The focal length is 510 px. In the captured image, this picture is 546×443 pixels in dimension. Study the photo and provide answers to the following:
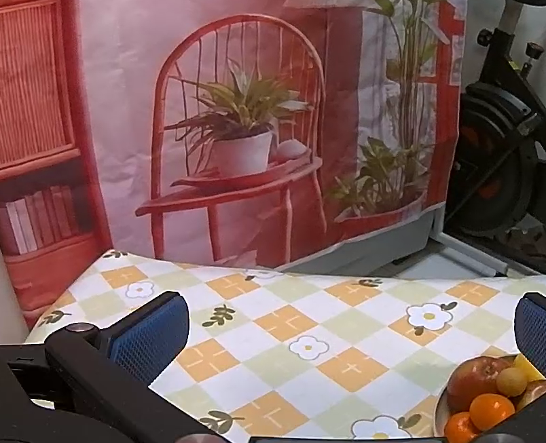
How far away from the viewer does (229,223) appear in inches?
42.85

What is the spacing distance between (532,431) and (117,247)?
94.9 centimetres

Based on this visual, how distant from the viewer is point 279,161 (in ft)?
3.625

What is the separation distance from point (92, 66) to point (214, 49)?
0.788ft

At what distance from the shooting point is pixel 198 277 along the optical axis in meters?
0.684

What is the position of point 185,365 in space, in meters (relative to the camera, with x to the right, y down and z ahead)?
(-0.097, 0.155, 0.528)

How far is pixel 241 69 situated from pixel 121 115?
25.7cm

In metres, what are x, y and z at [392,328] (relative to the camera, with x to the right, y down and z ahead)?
(0.136, 0.126, 0.571)

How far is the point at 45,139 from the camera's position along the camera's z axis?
0.798 metres

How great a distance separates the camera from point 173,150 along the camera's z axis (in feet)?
3.131

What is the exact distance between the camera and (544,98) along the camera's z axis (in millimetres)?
1490

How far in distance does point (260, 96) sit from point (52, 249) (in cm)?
51.0

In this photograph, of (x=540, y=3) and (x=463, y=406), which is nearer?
(x=463, y=406)

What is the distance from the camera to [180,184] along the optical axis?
99.1 centimetres

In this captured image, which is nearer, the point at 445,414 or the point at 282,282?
the point at 445,414

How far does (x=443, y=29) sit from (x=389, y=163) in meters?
0.395

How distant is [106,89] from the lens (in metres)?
0.831

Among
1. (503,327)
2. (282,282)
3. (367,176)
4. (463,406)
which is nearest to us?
(463,406)

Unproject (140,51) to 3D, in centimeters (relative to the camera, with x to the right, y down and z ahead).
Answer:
(-24.0, -29.2, 84.1)

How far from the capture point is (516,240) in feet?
4.904

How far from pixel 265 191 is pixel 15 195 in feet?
1.742

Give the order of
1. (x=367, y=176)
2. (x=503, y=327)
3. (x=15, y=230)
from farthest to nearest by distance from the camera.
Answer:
(x=367, y=176)
(x=15, y=230)
(x=503, y=327)
